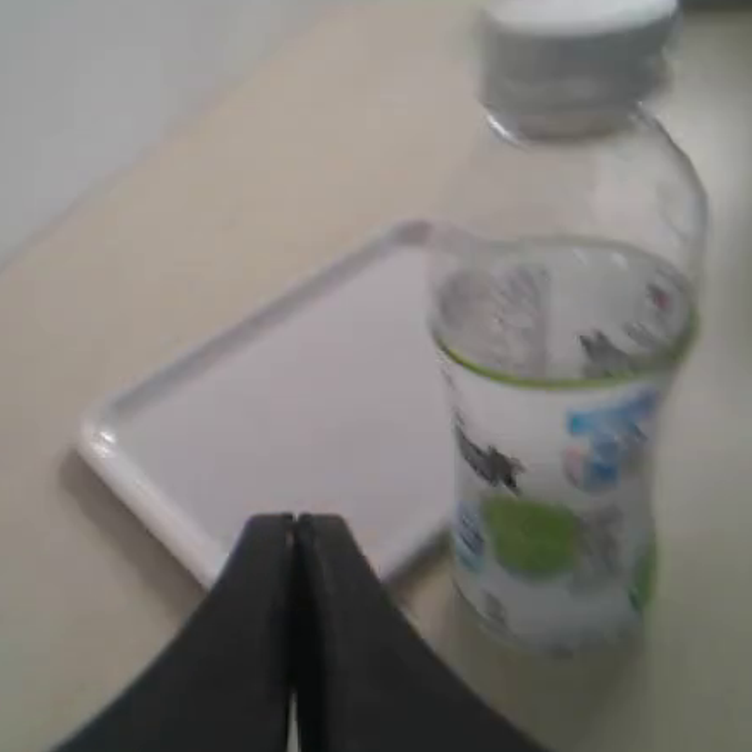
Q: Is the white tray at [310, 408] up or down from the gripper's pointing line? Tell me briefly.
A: Go down.
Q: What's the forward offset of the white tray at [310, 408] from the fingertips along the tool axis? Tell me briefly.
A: Approx. 11 inches.
